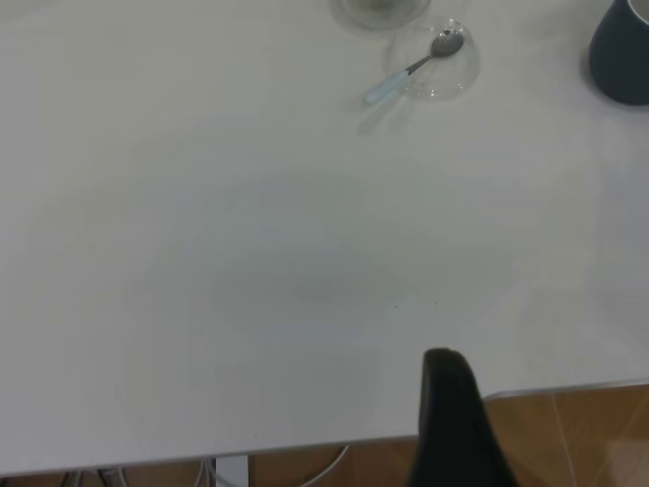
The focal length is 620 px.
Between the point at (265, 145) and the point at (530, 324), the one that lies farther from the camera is the point at (265, 145).
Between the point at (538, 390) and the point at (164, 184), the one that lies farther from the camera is the point at (164, 184).
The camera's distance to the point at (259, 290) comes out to 49.9 cm.
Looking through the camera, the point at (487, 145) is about 54.9 cm away.
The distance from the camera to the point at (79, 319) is 49.4 cm.
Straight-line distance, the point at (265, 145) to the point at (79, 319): 21.3 cm.
